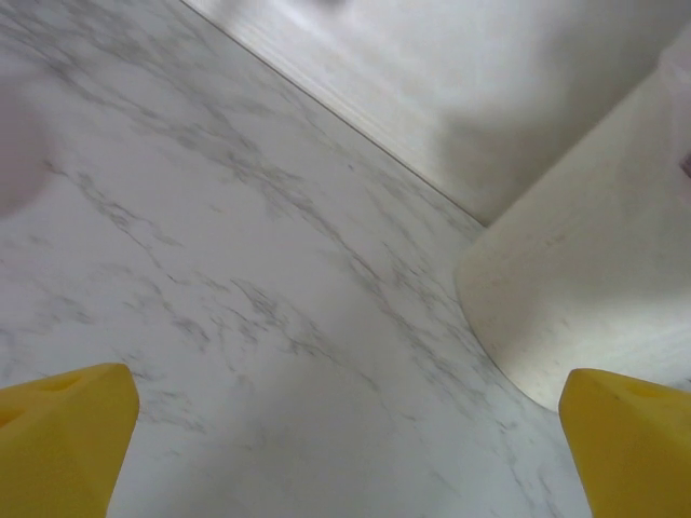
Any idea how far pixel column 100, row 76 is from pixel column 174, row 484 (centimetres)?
32.0
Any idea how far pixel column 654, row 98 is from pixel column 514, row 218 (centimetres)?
14.8
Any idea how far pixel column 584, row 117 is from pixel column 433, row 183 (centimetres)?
19.8
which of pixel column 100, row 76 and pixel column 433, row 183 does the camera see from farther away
pixel column 433, row 183
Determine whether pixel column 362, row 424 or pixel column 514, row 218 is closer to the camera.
pixel column 362, row 424
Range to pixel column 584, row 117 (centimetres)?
50.0
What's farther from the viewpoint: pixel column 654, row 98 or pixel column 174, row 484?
pixel column 654, row 98
